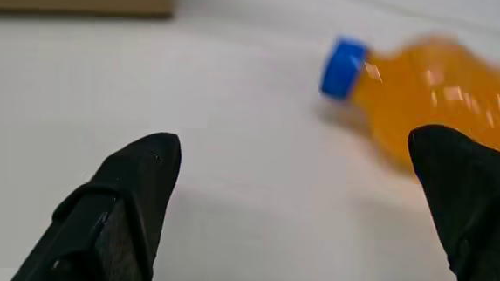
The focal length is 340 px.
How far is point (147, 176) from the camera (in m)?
0.076
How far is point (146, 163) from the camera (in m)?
0.078
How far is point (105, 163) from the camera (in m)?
0.073
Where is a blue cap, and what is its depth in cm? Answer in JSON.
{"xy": [343, 68], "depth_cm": 15.6}
